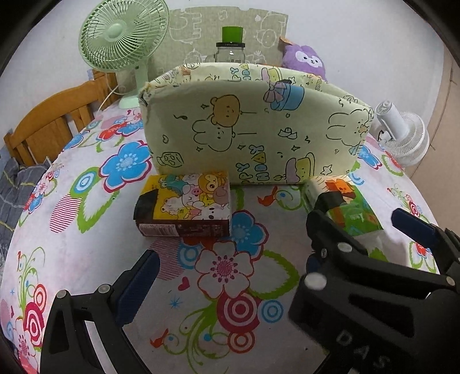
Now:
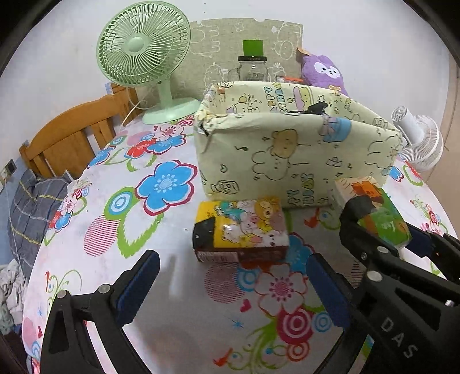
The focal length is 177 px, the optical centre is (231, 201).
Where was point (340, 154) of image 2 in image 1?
[294, 124]
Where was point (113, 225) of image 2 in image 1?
[76, 203]
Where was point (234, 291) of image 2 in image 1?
[174, 267]
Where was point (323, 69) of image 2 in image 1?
[305, 58]
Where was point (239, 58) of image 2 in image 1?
[217, 44]
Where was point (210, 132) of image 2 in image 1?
[148, 102]
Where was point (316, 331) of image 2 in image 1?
[263, 321]
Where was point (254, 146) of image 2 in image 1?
[193, 114]
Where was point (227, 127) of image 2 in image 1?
[164, 96]
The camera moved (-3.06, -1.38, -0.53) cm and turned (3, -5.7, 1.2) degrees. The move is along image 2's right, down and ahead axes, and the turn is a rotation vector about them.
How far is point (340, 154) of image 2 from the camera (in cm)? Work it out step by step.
Match in image 1: (294, 124)
Lens distortion: too large to triangulate
Depth by eye ≈ 11.9 cm
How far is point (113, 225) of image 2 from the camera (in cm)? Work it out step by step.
Match in image 1: (76, 203)
Lens distortion: too large to triangulate
Depth by eye ≈ 16.9 cm
